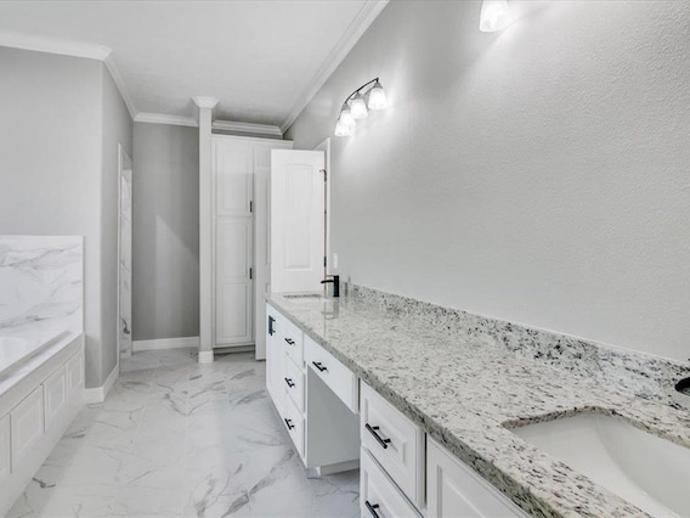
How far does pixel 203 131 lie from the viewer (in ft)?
13.8

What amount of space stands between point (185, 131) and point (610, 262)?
4837 mm

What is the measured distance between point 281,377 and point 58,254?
1998 millimetres

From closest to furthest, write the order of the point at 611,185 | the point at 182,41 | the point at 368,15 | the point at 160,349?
the point at 611,185, the point at 368,15, the point at 182,41, the point at 160,349

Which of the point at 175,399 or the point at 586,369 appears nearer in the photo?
the point at 586,369

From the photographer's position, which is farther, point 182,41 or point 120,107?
point 120,107

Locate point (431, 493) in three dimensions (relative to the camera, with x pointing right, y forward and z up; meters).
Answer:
(0.19, 0.88, -0.51)

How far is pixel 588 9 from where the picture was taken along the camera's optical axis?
1.14 metres

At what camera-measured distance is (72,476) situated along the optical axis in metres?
2.12

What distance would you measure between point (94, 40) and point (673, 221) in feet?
11.9

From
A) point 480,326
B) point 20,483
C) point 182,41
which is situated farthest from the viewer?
point 182,41

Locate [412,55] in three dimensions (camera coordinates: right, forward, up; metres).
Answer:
(0.34, 2.06, 1.04)

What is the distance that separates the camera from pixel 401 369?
3.87 feet

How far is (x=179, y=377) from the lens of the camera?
12.2 ft

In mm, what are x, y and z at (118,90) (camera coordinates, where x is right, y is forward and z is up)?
(-2109, 3723, 1565)

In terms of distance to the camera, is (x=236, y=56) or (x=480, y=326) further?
(x=236, y=56)

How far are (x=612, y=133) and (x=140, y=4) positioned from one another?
2778mm

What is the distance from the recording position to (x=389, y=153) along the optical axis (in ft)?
7.52

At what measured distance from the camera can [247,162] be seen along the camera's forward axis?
4510mm

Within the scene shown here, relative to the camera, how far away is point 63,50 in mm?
3037

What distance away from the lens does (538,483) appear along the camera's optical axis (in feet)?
2.02

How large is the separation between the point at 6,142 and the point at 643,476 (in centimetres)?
397

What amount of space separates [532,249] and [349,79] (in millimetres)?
2126
